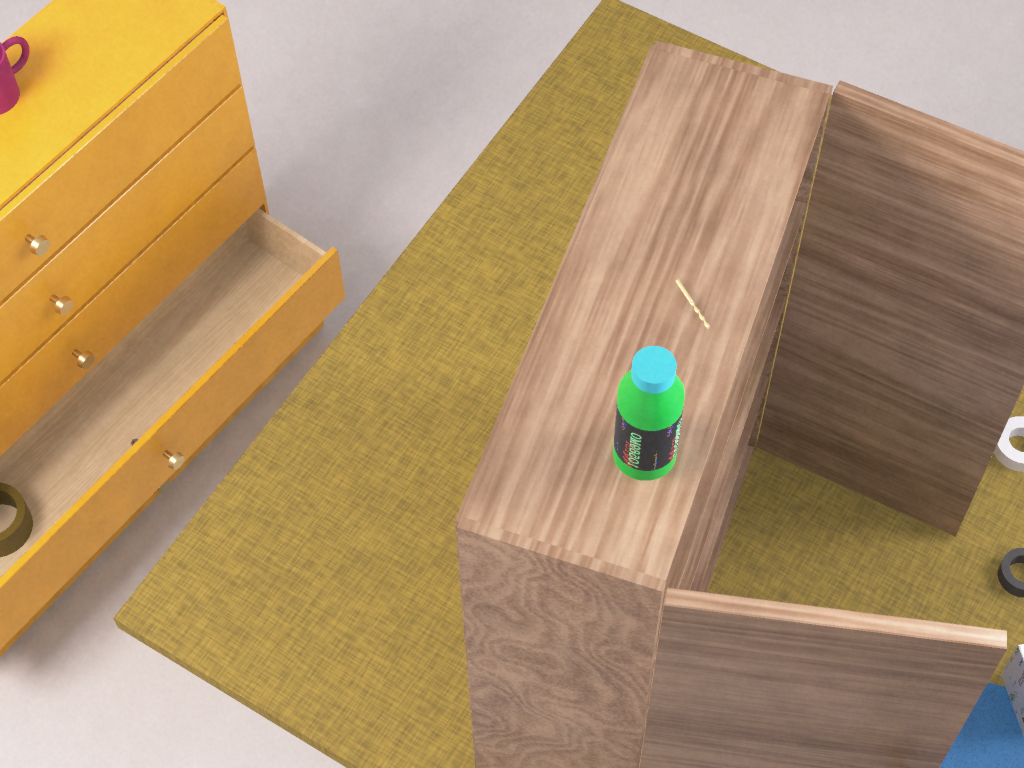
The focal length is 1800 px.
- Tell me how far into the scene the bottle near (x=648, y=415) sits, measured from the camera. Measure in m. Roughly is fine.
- 1.2 m
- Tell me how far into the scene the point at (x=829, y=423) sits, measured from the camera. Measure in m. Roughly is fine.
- 1.9 m
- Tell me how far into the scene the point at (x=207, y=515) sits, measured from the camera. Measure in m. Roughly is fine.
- 2.0 m
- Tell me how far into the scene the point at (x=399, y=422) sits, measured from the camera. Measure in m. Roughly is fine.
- 2.0 m
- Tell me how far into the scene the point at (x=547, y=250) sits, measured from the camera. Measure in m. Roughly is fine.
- 2.2 m
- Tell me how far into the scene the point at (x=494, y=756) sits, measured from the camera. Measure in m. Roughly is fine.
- 1.7 m
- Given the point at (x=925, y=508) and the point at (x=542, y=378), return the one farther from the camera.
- the point at (x=925, y=508)
